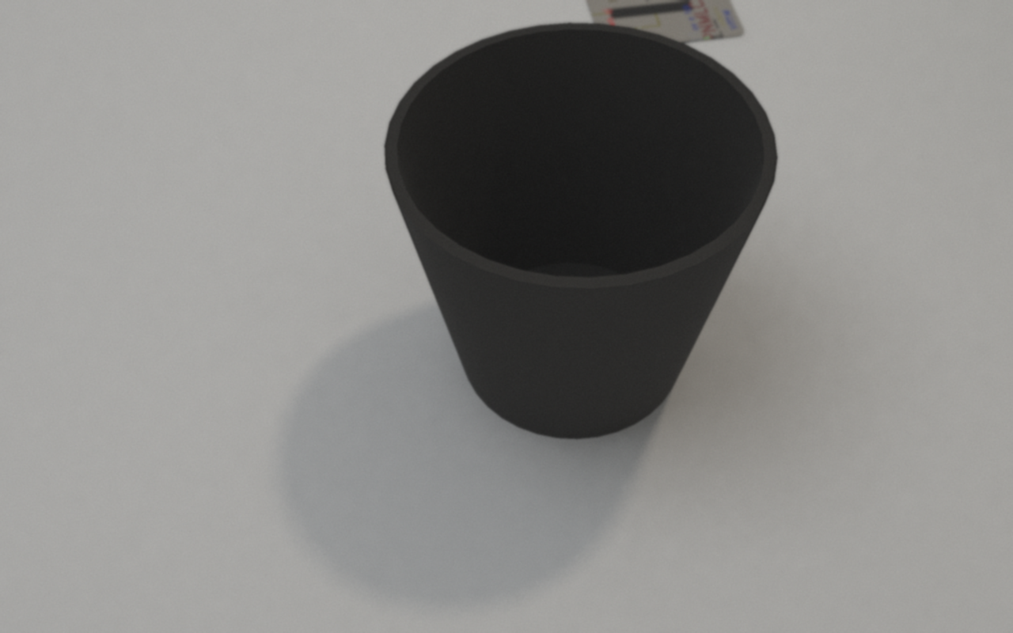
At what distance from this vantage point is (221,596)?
0.262 m

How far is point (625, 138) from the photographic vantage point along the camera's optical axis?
29.1 cm

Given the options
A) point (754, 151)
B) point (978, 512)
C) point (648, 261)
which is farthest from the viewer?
point (648, 261)

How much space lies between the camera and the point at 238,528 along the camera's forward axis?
0.273 m

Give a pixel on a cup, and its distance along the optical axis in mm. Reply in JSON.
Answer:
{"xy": [578, 199], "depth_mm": 308}

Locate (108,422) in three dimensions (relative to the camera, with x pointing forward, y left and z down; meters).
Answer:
(0.295, 0.110, 0.029)

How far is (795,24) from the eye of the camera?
401mm

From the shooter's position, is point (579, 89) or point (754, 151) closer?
point (754, 151)

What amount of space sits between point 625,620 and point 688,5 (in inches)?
9.81

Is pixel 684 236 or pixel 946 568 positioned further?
pixel 684 236

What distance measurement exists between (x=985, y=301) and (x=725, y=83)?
0.116 metres

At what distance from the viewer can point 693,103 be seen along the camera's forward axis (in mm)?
272

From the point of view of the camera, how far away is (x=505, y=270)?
0.730 feet

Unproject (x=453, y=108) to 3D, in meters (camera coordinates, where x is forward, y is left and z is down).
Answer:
(0.273, 0.014, -0.053)

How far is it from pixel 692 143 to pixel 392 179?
0.084 m

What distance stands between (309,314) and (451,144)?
75 mm

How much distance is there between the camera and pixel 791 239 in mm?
332

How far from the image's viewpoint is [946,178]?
1.141 ft
